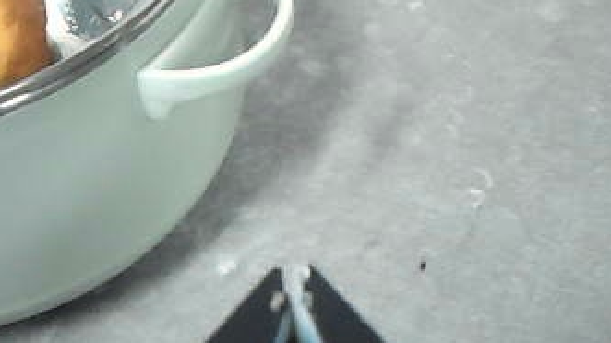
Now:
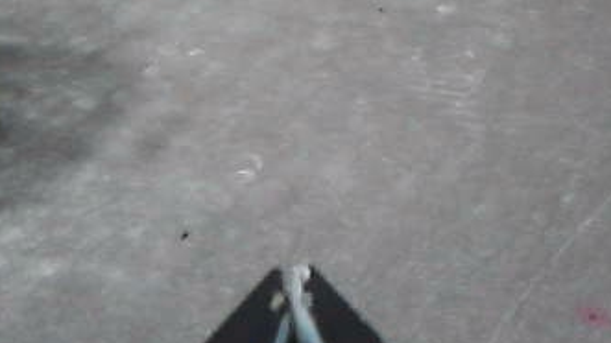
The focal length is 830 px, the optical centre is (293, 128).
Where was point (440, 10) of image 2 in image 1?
out of view
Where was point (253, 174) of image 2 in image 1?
[484, 195]
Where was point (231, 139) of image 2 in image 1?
[461, 142]
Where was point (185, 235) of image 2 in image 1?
[423, 265]
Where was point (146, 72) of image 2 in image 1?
[368, 30]
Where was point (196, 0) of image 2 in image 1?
out of view
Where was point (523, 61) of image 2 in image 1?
out of view
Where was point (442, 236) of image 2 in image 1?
out of view
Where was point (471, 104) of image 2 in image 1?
out of view
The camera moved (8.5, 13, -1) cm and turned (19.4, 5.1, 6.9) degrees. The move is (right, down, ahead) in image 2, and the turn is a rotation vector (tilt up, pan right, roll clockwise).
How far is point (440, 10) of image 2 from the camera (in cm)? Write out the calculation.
Same point in image 1: out of view, so can't triangulate
Depth by eye ~ 51.6 cm
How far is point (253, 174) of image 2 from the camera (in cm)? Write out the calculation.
Same point in image 1: (484, 195)
Lens distortion: small
Without the rotation = (484, 195) rotated by (-19.4, -5.1, -6.9) degrees = (445, 472)
Shift in y = 472 - 174 = 298 px
Pixels from centre = 472 - 128 = 344 px
Depth = (focal length * move down - pixels from centre * move ahead) / shift = (830 * 13 - 344 * (-1)) / 298 = (10790 - (-344)) / 298 = 11134 / 298 = 37.4 cm
